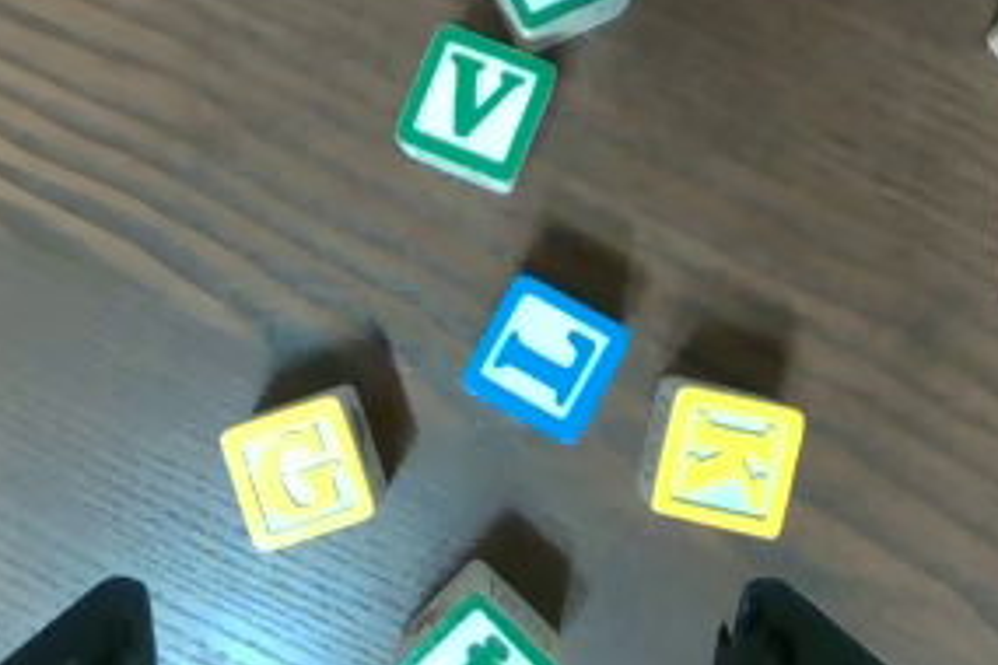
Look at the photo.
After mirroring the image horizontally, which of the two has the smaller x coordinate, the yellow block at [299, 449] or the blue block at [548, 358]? the blue block
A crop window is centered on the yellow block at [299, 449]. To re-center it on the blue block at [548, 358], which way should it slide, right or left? right
